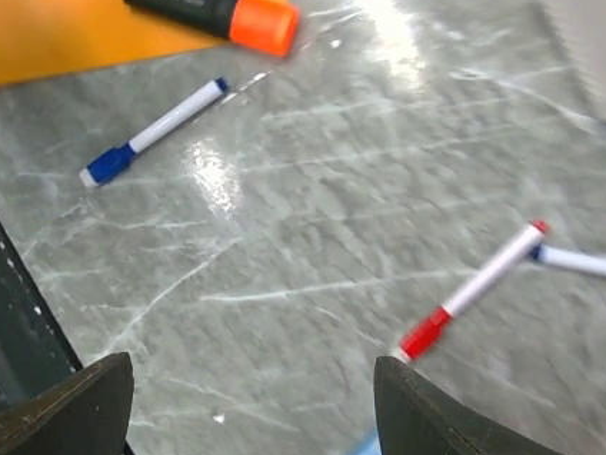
- Are my jaws positioned on the left of the white marker at (117,158)?
= No.
- With the white marker at (117,158) as the goal, is the required motion of the red-capped marker at (412,346) to the left or to the right in the image?
= left
- Along the gripper's pointing axis, does a displacement of 0.096 meters bring the fingertips beyond the plane level with the white marker at (117,158)?
= No.
- Which way, up or down in the image, would the red-capped marker at (412,346) have to slide to end up at the white marker at (117,158)?
= up
